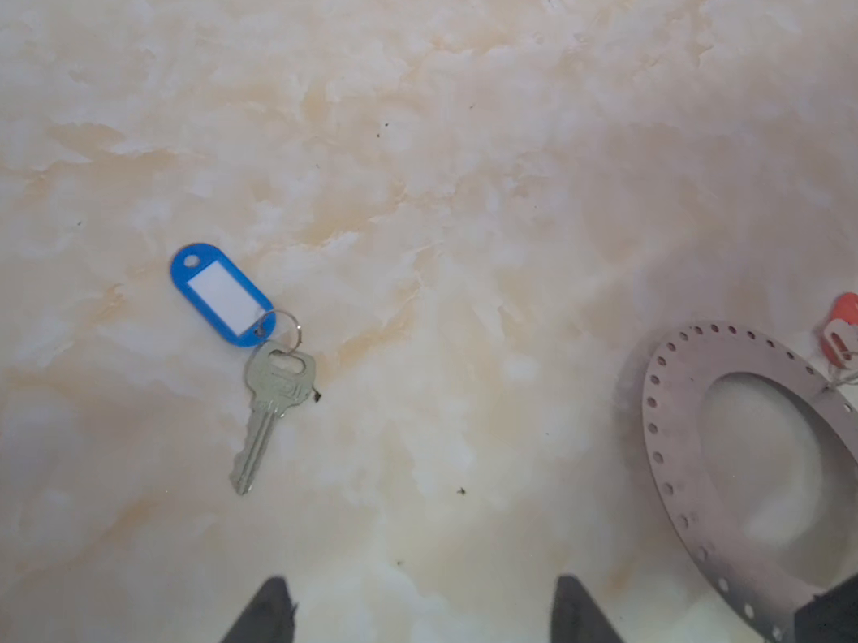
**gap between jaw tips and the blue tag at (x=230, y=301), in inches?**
About 5.9 in.

